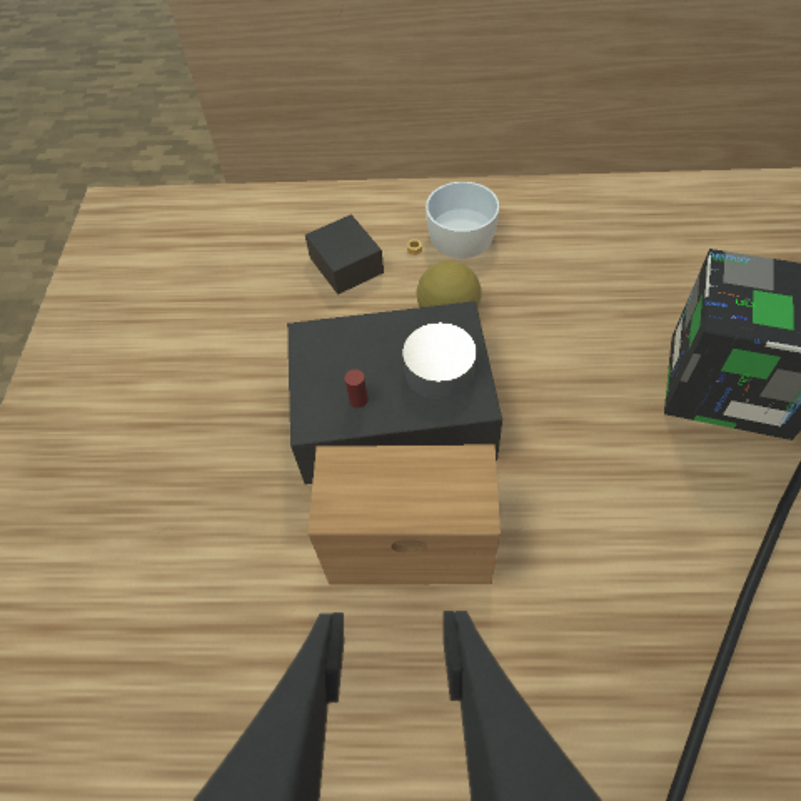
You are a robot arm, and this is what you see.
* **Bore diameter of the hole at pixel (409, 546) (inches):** 0.6
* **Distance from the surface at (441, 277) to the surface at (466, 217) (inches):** 3.8
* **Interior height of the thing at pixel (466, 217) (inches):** 0.8
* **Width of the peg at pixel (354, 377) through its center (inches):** 0.4
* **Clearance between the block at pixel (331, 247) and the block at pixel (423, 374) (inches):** 2.2
